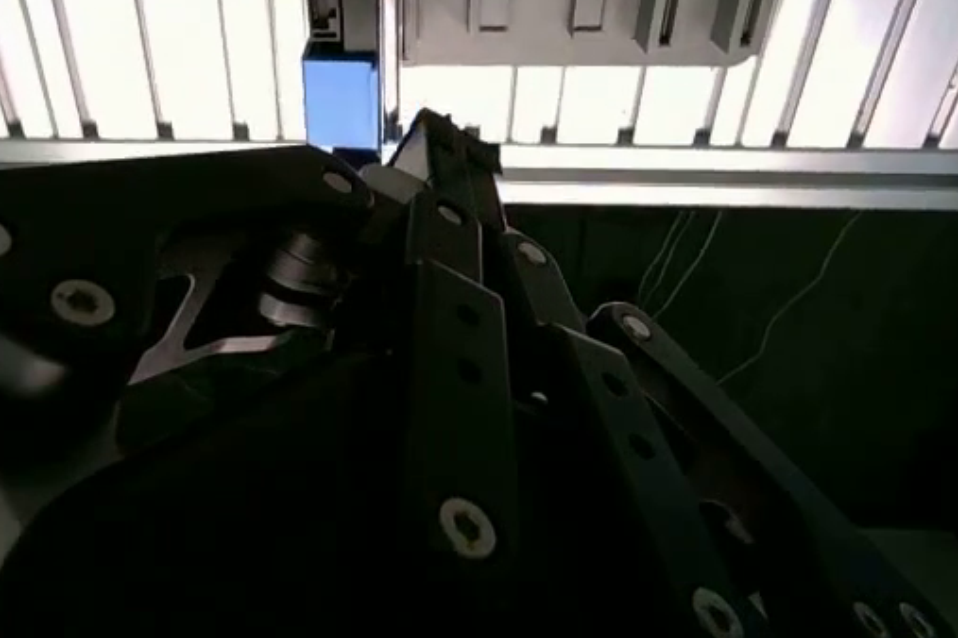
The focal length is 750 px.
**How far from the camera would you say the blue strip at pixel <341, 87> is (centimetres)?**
20.5 cm.

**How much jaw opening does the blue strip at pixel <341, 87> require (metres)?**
0.020 m.

